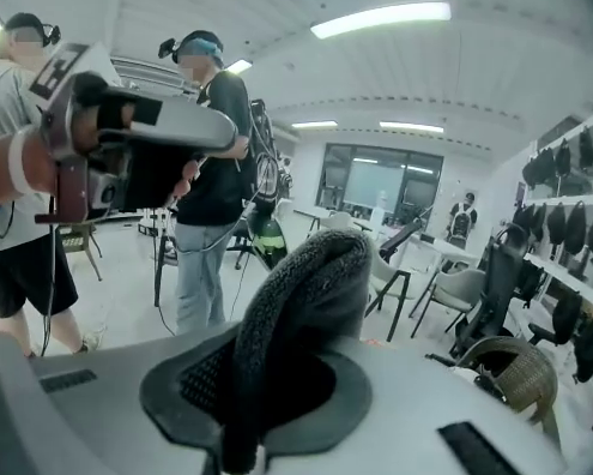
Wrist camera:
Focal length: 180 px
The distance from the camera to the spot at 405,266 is three hundred twenty-two centimetres.
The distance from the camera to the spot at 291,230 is four hundred six centimetres.
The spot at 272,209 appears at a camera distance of eighty centimetres.
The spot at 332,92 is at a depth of two hundred ninety-one centimetres.
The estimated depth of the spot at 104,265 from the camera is one hundred twenty-six centimetres.
